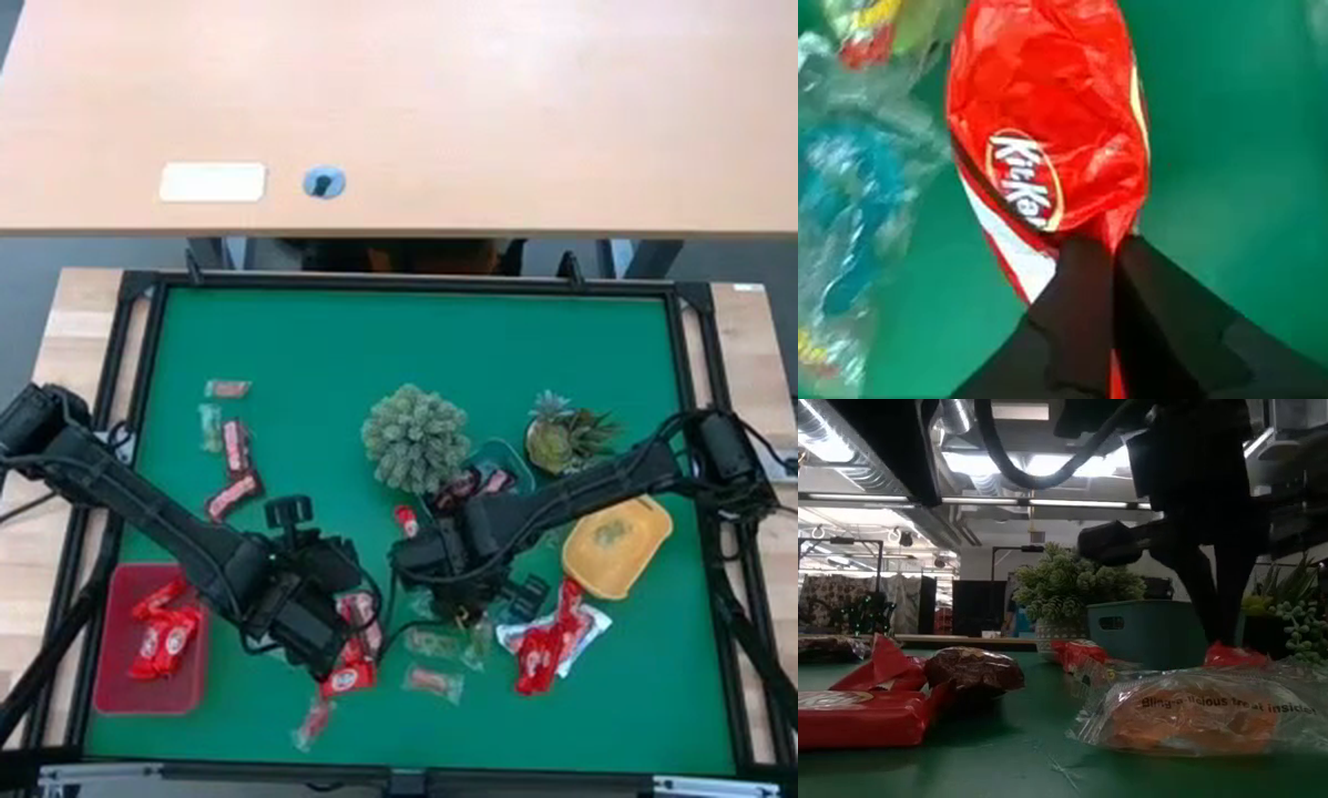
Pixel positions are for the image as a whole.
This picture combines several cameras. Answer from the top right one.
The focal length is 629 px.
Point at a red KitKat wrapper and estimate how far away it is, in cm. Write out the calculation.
Pixel: (1048, 132)
Edge pixels: (948, 120), (1136, 76)
Apparent size = √((1136 − 948)² + (120 − 76)²) = 193 px
Actual size ≈ 3.3 cm
Depth = focal length × actual size ÷ apparent size = 629 × 3.3 ÷ 193 = 10.8 cm
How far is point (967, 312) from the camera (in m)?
0.143
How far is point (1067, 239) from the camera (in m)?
0.104
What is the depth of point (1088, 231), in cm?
10.4
